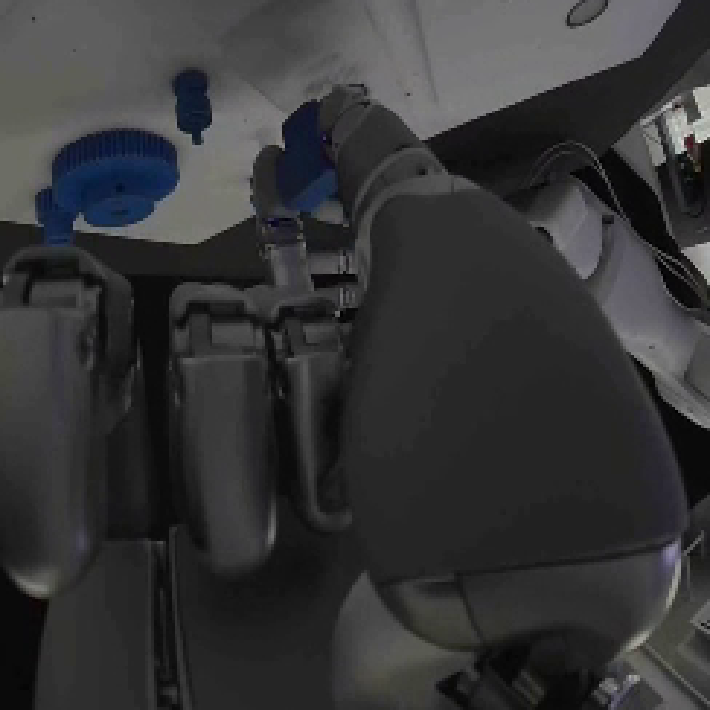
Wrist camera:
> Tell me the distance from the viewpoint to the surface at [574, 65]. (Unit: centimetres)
18.6
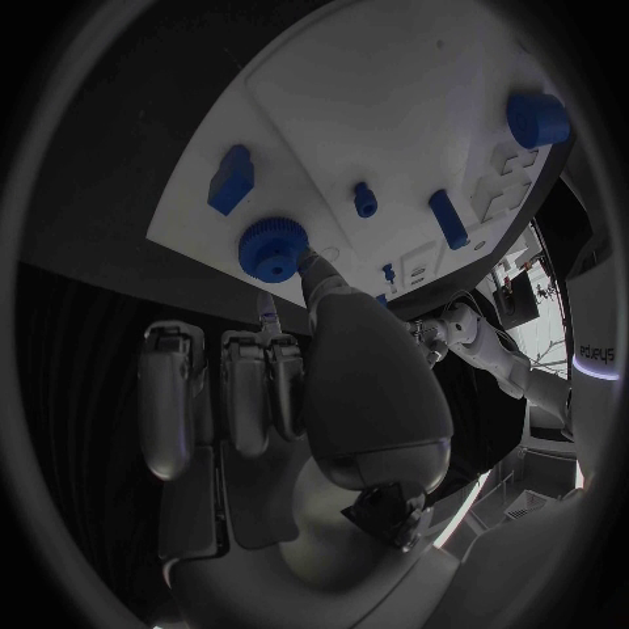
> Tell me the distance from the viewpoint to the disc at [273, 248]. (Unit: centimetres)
12.7
